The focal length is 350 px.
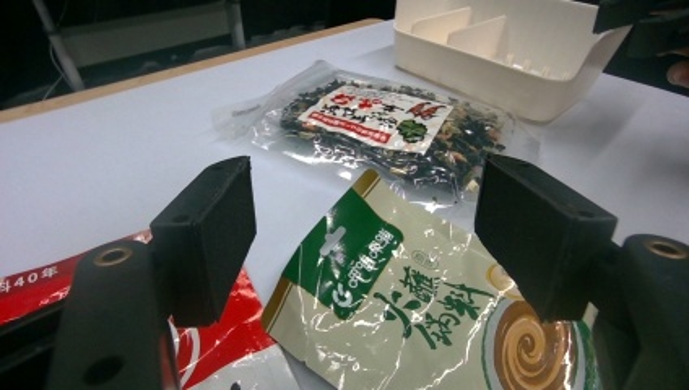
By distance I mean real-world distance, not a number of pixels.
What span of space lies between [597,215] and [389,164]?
0.685 feet

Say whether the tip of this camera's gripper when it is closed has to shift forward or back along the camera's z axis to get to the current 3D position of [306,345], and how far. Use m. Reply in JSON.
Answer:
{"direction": "forward", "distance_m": 0.072}

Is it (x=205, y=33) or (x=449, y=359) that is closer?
(x=449, y=359)

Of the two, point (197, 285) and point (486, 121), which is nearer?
point (197, 285)

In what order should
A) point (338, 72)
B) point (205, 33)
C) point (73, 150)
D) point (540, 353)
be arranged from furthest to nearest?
point (205, 33)
point (338, 72)
point (73, 150)
point (540, 353)

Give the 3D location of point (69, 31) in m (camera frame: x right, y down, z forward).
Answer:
(-1.067, -0.635, 1.355)

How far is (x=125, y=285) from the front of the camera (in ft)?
0.202

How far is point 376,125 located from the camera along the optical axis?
314 mm

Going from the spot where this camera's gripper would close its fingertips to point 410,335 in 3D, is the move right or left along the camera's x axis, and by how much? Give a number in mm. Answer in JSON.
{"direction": "right", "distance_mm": 30}

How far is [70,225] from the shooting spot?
9.36 inches

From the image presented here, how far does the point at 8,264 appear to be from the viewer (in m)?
0.212

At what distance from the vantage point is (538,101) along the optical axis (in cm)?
35.2

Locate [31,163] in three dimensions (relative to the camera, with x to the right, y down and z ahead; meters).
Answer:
(-0.256, -0.026, 0.286)

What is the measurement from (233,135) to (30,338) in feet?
0.917

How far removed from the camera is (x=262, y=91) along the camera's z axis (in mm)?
400

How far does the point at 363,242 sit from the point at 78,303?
0.554ft

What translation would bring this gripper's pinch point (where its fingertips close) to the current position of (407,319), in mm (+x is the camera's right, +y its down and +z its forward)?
(30, 73, 86)

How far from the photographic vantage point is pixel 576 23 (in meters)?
0.405

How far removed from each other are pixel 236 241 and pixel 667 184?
380 mm

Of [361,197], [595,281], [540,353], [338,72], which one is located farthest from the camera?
[338,72]

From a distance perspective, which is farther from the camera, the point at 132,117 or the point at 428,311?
the point at 132,117

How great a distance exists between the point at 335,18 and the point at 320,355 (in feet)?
5.216

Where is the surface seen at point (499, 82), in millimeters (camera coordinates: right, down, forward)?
(163, -119, 368)

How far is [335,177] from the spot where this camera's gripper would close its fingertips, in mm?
179

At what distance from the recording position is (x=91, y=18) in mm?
1543

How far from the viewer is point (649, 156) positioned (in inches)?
13.33

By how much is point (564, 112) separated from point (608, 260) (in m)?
0.394
